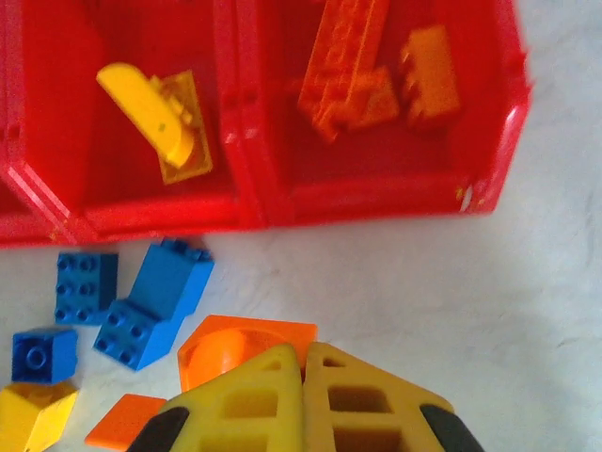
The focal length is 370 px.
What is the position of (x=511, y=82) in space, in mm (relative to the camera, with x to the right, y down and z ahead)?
(88, -60, 150)

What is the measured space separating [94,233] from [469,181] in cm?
21.2

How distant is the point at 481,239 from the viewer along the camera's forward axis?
0.729 ft

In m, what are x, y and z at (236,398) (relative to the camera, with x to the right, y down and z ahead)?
(-0.012, 0.033, 0.071)

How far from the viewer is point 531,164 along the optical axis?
220mm

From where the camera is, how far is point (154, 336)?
0.215 metres

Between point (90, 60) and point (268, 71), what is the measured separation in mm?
135

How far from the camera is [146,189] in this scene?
25.0 cm

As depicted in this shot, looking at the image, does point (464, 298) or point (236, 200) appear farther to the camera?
point (464, 298)

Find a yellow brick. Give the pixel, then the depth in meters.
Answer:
[155, 123], 0.196 meters

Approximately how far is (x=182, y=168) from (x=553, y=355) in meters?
0.244

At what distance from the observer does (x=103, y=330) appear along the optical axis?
216 mm

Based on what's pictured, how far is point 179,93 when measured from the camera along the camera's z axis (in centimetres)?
22.4

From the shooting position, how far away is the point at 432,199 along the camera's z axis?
0.189 m

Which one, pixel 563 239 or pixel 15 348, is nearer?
pixel 563 239

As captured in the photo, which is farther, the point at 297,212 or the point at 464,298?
the point at 464,298

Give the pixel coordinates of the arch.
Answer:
[246,353]

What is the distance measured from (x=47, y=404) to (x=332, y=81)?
265 millimetres

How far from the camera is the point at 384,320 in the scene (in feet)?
0.750
